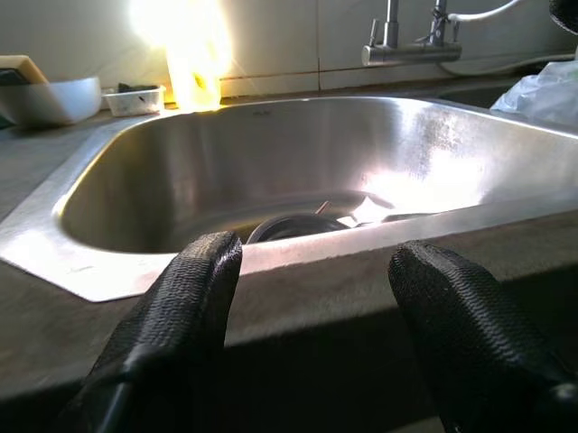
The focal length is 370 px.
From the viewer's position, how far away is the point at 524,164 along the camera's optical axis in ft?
1.262

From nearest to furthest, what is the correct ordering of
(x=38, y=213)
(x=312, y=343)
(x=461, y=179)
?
1. (x=312, y=343)
2. (x=38, y=213)
3. (x=461, y=179)

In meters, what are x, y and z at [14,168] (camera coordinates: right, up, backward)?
(-0.251, 0.046, -0.338)

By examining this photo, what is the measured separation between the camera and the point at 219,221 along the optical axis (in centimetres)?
60.9

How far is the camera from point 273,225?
407 mm

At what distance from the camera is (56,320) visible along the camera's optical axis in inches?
5.45

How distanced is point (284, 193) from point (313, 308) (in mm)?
536

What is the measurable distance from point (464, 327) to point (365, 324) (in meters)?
0.067

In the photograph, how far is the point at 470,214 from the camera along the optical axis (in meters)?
0.196

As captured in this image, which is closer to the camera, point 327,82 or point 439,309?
point 439,309

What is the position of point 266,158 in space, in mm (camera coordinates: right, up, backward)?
(-40, 102, -632)

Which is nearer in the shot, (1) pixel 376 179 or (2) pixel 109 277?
(2) pixel 109 277

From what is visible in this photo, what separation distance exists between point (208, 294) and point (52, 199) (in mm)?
240

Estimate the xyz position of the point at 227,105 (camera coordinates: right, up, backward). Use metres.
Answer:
(-0.102, 0.183, -0.599)

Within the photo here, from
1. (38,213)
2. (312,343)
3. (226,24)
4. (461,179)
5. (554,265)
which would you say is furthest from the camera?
(226,24)

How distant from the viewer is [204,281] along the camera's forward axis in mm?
72

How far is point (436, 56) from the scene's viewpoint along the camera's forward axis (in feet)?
1.911

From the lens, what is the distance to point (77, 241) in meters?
0.198

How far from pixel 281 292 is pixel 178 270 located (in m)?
0.073

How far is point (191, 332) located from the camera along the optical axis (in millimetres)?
62

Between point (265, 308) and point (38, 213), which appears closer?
point (265, 308)

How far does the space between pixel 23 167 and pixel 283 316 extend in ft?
1.082

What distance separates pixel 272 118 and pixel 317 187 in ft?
0.479
